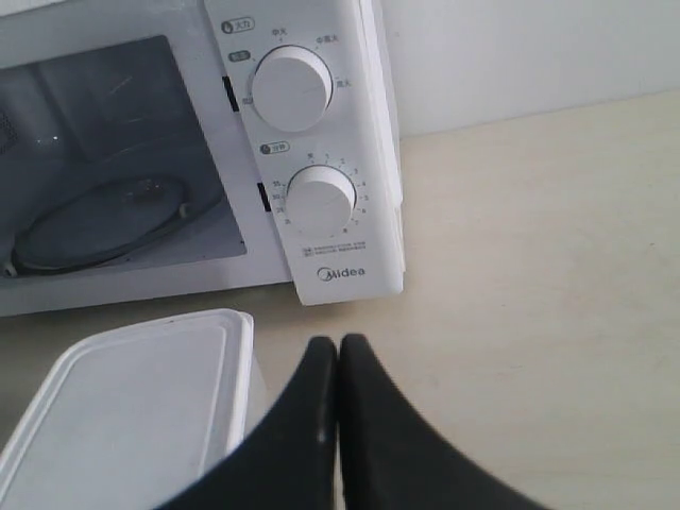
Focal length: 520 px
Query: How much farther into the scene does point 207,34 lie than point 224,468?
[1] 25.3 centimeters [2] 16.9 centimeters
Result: [1]
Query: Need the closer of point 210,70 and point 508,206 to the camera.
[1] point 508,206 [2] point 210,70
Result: [2]
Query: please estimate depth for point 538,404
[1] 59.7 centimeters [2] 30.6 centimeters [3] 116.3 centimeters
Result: [2]
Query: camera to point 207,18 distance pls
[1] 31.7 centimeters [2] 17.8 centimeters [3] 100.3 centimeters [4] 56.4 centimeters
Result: [1]
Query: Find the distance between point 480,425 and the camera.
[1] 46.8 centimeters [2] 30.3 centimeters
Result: [2]
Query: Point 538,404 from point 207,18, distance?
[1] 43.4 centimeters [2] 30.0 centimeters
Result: [2]
